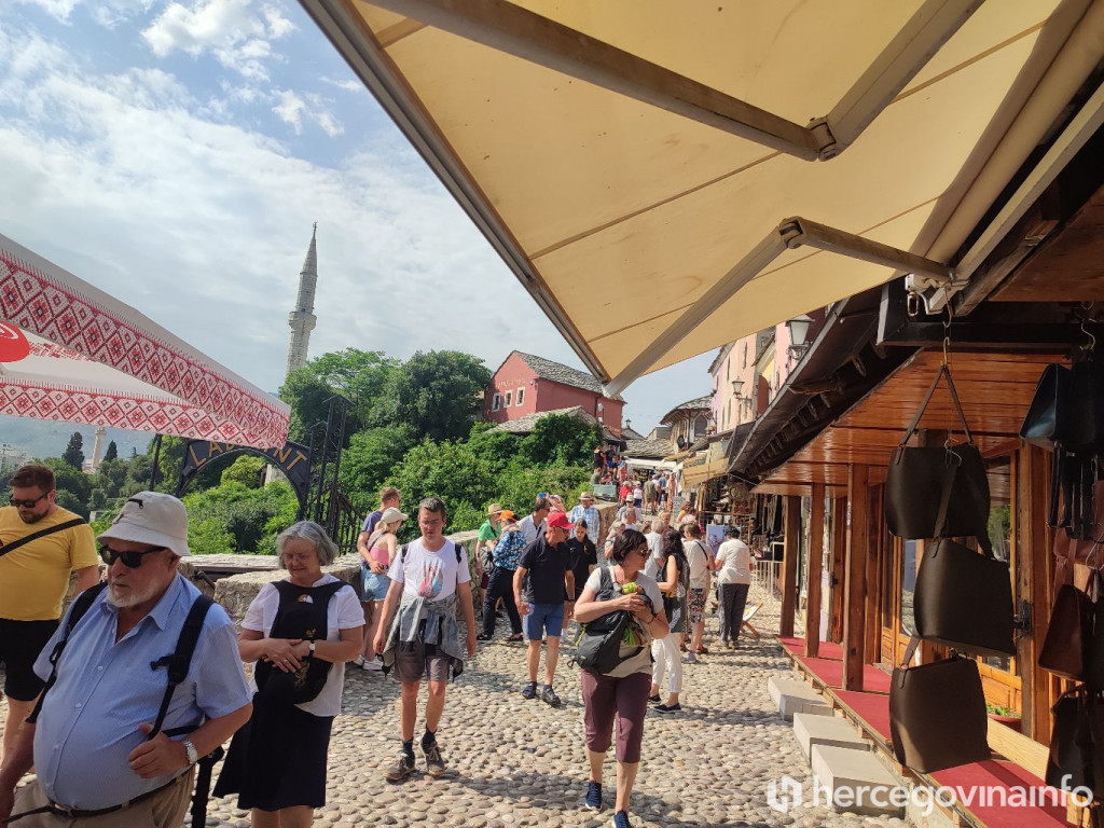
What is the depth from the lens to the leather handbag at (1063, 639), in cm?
233.6
